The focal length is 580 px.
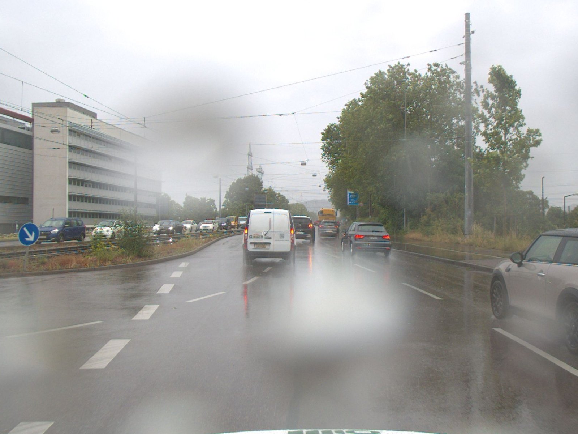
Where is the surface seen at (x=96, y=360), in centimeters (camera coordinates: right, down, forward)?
(-213, 151, 651)

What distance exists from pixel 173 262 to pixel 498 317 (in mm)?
12758

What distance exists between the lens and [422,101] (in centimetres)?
4800

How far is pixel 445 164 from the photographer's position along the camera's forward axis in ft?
138

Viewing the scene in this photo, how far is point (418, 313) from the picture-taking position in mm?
9517

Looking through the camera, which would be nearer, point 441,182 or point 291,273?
point 291,273

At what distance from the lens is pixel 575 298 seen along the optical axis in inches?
267

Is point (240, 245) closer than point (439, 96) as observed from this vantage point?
Yes

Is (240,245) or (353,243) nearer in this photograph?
(240,245)

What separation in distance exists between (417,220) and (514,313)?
35491mm

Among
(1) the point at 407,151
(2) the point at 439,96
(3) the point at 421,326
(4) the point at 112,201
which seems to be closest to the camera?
(3) the point at 421,326

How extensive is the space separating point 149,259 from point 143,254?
0.52 meters

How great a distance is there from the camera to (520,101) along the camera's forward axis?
28.5m

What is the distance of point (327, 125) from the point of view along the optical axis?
77053mm

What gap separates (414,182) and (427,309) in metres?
34.3

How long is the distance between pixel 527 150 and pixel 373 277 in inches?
450

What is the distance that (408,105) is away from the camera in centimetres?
4869

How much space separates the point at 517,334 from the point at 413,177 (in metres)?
38.2

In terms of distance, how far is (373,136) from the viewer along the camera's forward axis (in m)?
47.7

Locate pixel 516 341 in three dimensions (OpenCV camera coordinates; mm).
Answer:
(2904, 1507, 7368)

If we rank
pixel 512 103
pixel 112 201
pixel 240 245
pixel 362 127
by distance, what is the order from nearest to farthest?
pixel 112 201 < pixel 240 245 < pixel 512 103 < pixel 362 127

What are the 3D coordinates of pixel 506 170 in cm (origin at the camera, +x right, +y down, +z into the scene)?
(1111, -228, 2948)

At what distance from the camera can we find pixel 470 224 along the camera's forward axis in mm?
32262
